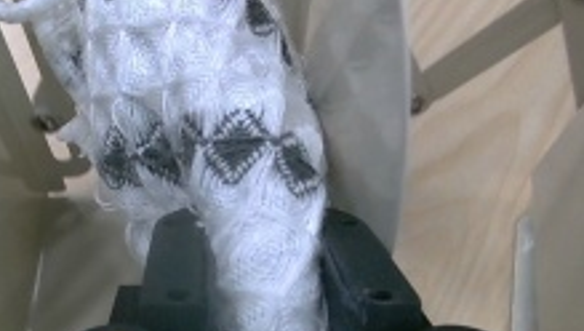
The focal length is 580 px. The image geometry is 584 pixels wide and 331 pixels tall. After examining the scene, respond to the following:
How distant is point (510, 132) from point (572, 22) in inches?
4.09

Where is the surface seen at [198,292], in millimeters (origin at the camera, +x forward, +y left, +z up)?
(75, 13, -17)

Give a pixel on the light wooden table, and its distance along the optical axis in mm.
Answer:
(473, 196), 249 mm

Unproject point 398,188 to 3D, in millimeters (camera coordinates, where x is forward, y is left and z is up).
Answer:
(103, -18, -4)

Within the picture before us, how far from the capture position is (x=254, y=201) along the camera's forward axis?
9.0 cm

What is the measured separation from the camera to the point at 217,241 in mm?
89

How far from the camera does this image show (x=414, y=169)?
254 millimetres

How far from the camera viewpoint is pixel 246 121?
0.09m

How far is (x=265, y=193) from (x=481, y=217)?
17.3cm

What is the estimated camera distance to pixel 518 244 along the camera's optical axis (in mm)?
238

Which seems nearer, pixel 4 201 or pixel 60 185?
pixel 4 201

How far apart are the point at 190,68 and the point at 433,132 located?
189 mm

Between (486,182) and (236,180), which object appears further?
(486,182)

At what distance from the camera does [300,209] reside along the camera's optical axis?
0.300ft

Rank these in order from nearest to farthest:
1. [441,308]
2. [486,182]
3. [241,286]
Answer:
[241,286] → [441,308] → [486,182]

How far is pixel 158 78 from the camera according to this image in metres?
0.10

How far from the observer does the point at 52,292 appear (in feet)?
0.67

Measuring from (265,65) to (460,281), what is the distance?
0.16 meters
